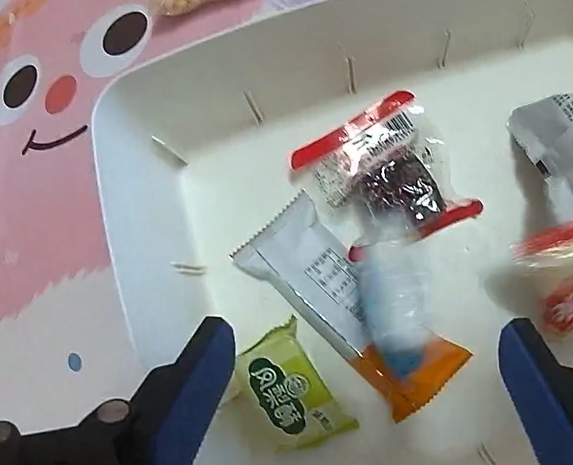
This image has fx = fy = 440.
Estimate how far from the lens pixel (95,335) is.
[A] 44.1 inches [B] 17.0 inches [C] 27.3 inches [D] 10.5 inches
D
Estimate how far from the lens pixel (452,419) is.
[A] 5.1 inches [B] 8.5 inches
B
Estimate how far from the lens the bin @ (506,15) is.
[A] 26.8 inches [B] 14.9 inches [C] 8.2 inches
C
Estimate how far from the lens the blue packet @ (393,306) is.
[A] 4.7 inches [B] 8.2 inches
B
